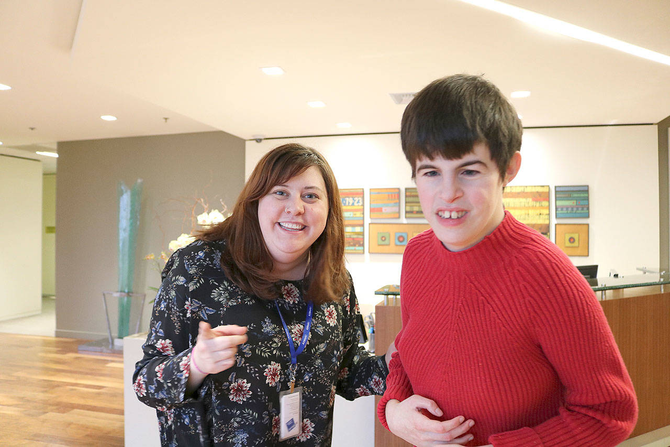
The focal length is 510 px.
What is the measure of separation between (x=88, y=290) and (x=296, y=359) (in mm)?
8111

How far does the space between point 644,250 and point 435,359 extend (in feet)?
20.5

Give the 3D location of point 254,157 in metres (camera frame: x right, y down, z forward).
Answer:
(-1.18, -0.97, 7.52)

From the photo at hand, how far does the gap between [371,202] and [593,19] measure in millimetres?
4156

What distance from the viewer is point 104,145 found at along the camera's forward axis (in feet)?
27.8

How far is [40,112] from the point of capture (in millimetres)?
6469

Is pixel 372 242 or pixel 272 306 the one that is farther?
pixel 372 242

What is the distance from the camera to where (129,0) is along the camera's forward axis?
2.98 meters

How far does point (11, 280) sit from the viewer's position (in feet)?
32.9

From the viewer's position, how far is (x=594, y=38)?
136 inches

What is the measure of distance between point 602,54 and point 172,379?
3749mm

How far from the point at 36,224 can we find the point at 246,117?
7025mm

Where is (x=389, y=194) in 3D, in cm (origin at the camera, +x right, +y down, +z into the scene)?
(74, -40, 697)

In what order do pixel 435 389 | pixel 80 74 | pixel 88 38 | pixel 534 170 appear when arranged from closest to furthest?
pixel 435 389
pixel 88 38
pixel 80 74
pixel 534 170

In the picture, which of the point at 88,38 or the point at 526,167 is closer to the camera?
the point at 88,38

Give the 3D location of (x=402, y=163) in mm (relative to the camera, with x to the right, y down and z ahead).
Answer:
(911, -809, 6902)

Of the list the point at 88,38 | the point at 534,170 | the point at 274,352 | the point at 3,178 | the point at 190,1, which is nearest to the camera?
the point at 274,352

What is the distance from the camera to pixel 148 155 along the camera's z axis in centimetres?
820

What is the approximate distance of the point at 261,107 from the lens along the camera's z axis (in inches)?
218

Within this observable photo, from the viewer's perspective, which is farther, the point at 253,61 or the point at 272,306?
the point at 253,61

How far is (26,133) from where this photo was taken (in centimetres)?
789

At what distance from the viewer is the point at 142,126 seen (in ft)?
24.4

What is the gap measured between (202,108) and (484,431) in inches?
205
